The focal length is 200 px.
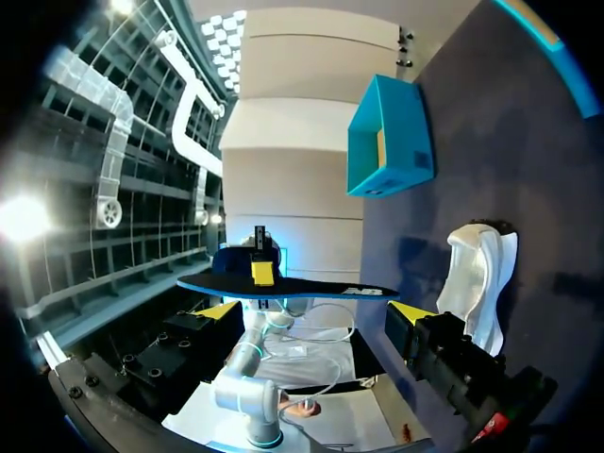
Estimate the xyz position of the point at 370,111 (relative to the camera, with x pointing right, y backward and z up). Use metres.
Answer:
(0.197, -0.595, 0.428)

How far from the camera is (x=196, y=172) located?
5042 millimetres

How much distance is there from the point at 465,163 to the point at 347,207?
1718mm

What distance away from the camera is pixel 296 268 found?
2.09 m

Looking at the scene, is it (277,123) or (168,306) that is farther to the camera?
(168,306)

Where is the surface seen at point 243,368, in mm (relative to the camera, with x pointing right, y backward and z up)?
(-215, -471, -413)

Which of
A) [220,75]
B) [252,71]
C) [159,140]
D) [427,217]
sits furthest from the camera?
[220,75]

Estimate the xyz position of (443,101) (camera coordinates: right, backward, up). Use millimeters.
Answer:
(310, -328, 317)

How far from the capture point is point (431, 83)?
35.0 centimetres

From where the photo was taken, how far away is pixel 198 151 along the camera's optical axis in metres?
4.26

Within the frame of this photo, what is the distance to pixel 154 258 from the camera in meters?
4.06

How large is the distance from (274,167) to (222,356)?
1.81m

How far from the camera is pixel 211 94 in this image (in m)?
4.30

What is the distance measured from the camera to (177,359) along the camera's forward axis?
4.9 centimetres

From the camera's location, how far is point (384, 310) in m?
0.67

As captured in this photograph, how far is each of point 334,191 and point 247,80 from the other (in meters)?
1.58

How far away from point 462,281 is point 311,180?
1.70 metres

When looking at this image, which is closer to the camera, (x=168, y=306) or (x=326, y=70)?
(x=326, y=70)

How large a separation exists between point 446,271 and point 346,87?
87.21 inches

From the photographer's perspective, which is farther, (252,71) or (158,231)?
(158,231)

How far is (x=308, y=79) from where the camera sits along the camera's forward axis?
1.69 metres

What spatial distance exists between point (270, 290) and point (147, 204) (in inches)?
208.59

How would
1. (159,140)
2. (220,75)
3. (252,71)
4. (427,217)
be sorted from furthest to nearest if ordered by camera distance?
(220,75) → (159,140) → (252,71) → (427,217)
